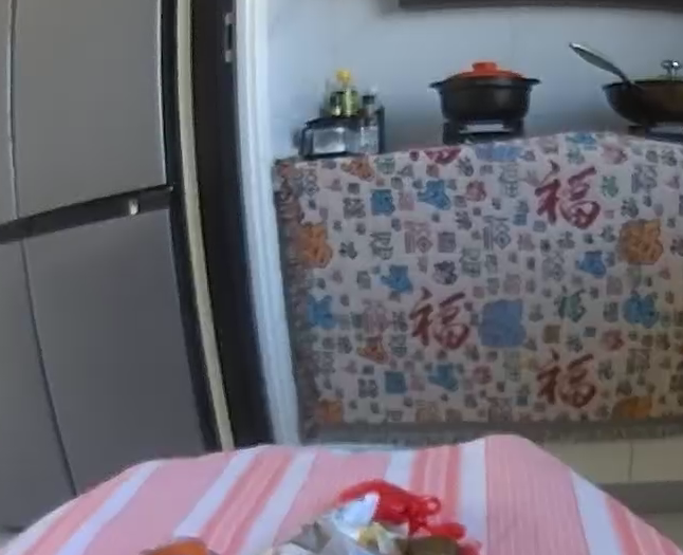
Is the point at (x=125, y=348) nearer the camera than the point at (x=513, y=491), or is it the reverse?
That's the point at (x=513, y=491).
How far off is the point at (x=97, y=208) from whoever took this picture, in m?
It's about 1.3m away.
What is the depth value of the point at (x=225, y=301), in m?
I'd estimate 1.3m.
What's the distance between the point at (x=347, y=410) and the point at (x=97, y=208), in m?
The distance is about 0.7m.
In this picture, how far from the camera is the point at (x=681, y=130), in m?
That's 1.3m.
Estimate how far from the lens the point at (x=79, y=49) is. Report lengths in m.
The point at (x=79, y=49) sits about 1.3m away.
What distance separates the point at (x=347, y=410) from the camera, in m?
I'd estimate 1.3m.
